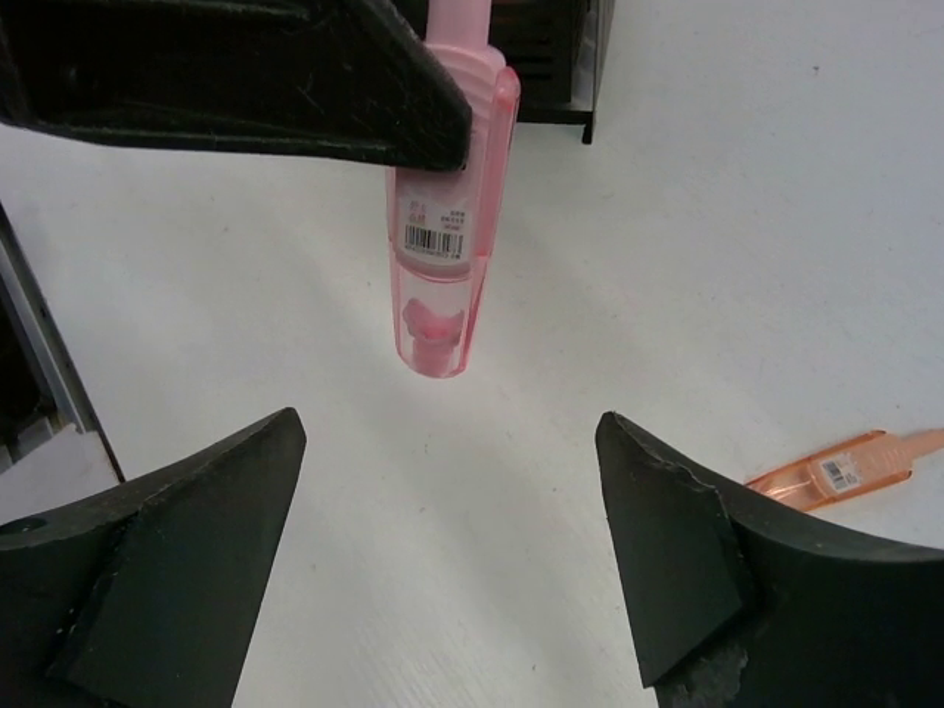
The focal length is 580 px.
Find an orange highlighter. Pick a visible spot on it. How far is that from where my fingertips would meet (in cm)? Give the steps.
Where the fingertips would meet: pixel (447, 427), depth: about 14.9 cm
Orange highlighter: pixel (873, 460), depth: about 28.0 cm
Forward = object depth - fingertip depth = 28.0 - 14.9 = 13.1 cm
Right of the fingertips: about 20.3 cm
Down from the fingertips: about 3.2 cm
Straight-line distance = sqrt(forward^2 + right^2 + down^2) = sqrt(13.1^2 + 20.3^2 + 3.2^2) = 24.4 cm
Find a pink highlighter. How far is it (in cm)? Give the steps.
Location: (440, 213)
Edge pixels: (388, 176), (501, 195)
Size in the image = sqrt((501 - 388)^2 + (195 - 176)^2) = 115 px
Physical size: about 2.5 cm
Depth = focal length * physical size / size in the image = 580 * 2.5 / 115 = 12.6 cm
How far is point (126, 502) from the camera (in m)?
0.086
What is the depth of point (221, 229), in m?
0.418
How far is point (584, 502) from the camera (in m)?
0.305
